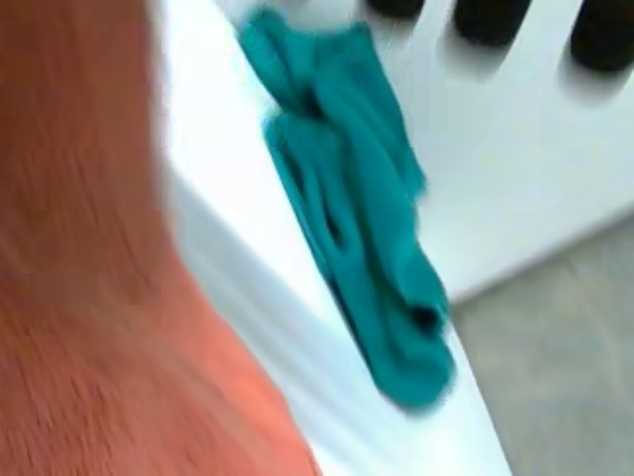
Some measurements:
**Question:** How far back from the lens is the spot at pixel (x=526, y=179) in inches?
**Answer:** The depth of the spot at pixel (x=526, y=179) is 30.2 in.

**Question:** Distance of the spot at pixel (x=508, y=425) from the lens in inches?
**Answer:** Looking through the camera, the spot at pixel (x=508, y=425) is about 29.1 in away.

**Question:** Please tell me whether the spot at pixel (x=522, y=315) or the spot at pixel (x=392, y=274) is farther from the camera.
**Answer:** Comparing how far the spot at pixel (x=522, y=315) and the spot at pixel (x=392, y=274) are from the camera, the farther is the spot at pixel (x=522, y=315).

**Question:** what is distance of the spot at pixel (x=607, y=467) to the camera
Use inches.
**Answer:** Measured from the camera, the spot at pixel (x=607, y=467) is 26.2 in away.

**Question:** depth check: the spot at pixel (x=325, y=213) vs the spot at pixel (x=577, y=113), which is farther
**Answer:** For the spot at pixel (x=325, y=213) versus the spot at pixel (x=577, y=113), the deeper object is the spot at pixel (x=577, y=113).

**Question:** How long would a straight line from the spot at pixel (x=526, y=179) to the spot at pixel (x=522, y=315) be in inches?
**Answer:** The spot at pixel (x=526, y=179) and the spot at pixel (x=522, y=315) are 5.7 in apart.

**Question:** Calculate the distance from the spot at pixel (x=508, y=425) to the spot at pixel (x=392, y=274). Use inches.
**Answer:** The 3D distance between the spot at pixel (x=508, y=425) and the spot at pixel (x=392, y=274) comes to 14.2 in.

